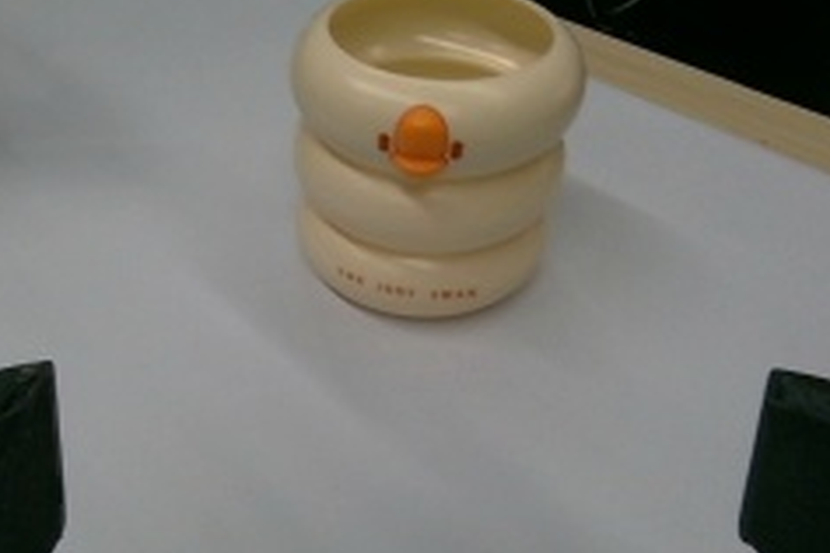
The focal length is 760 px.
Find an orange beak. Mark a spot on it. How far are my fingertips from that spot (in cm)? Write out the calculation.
Where the fingertips would meet: pixel (384, 380), depth ≈ 11.2 cm
Orange beak: pixel (436, 141), depth ≈ 23.3 cm
Forward = object depth - fingertip depth = 23.3 - 11.2 = 12.1 cm
Right of the fingertips ≈ 2.5 cm
Down from the fingertips ≈ -6.6 cm
Straight-line distance = √(forward² + right² + down²) = √(12.1² + 2.5² + (-6.6)²) = 14.0 cm
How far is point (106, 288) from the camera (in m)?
0.317
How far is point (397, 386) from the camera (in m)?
0.281
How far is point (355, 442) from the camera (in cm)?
26.4
